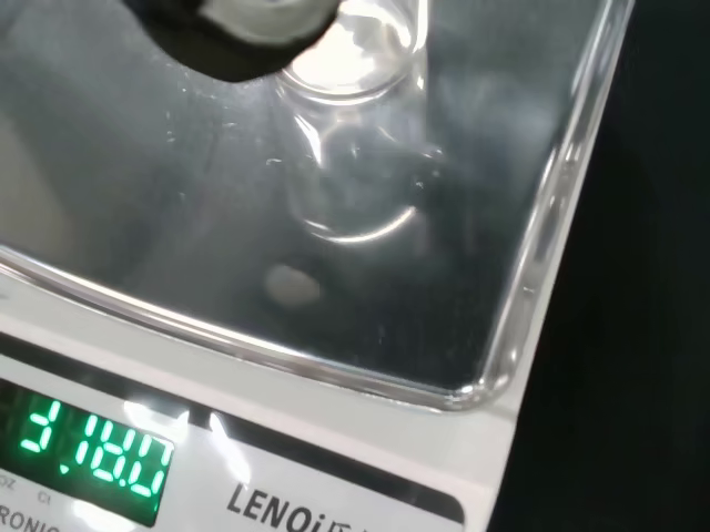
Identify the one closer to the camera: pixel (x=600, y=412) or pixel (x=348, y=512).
pixel (x=348, y=512)
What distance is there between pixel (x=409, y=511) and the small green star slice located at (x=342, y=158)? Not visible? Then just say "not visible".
not visible
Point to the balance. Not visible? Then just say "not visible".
(x=366, y=487)
